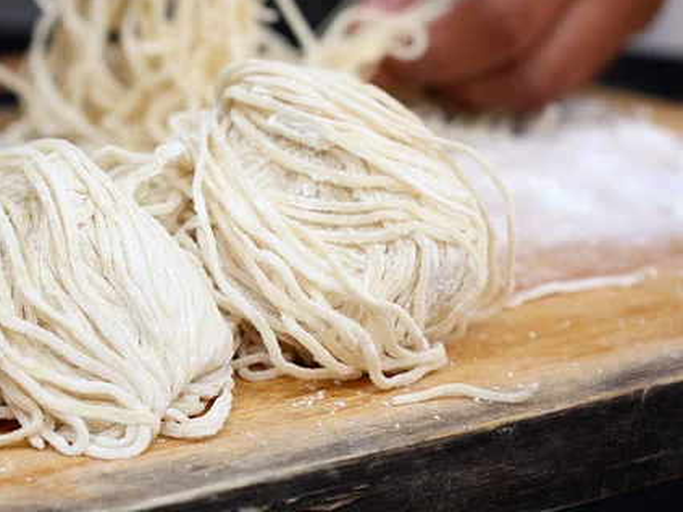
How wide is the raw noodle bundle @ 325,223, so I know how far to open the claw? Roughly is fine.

10 cm

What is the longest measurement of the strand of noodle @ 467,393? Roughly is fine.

4 cm

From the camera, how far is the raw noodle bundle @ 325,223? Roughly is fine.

58 cm

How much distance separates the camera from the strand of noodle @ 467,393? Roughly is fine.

56 cm

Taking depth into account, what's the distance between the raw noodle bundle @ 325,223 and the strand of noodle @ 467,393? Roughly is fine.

7 cm

